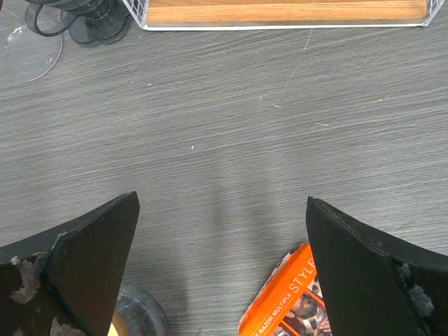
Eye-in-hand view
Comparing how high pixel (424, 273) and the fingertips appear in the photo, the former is lower.
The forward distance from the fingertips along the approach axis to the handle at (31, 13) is 22 cm.
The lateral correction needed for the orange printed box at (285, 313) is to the right.
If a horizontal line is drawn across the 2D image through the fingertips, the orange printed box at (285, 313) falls below it.
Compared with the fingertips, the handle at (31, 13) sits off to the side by 19 cm left.
